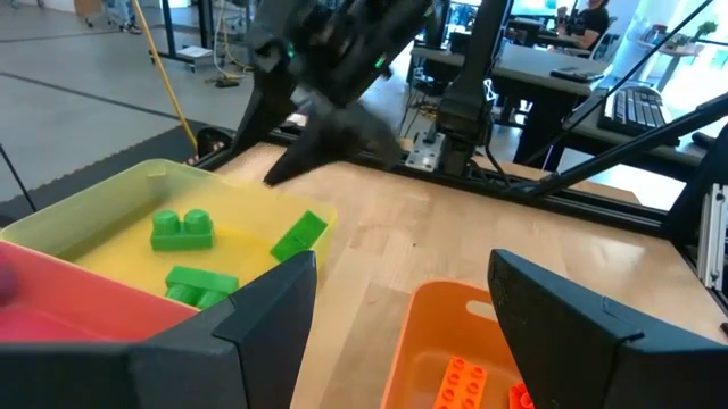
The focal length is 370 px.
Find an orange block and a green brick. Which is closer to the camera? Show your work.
Orange block: pixel (466, 376), depth ~ 30.1 cm
Green brick: pixel (304, 233), depth ~ 39.3 cm
Comparison: 30.1 < 39.3
Closer: orange block
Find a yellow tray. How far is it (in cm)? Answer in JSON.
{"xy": [92, 231], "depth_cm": 39.2}
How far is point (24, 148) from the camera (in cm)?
220.6
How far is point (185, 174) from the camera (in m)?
0.451
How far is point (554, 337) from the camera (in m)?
0.074
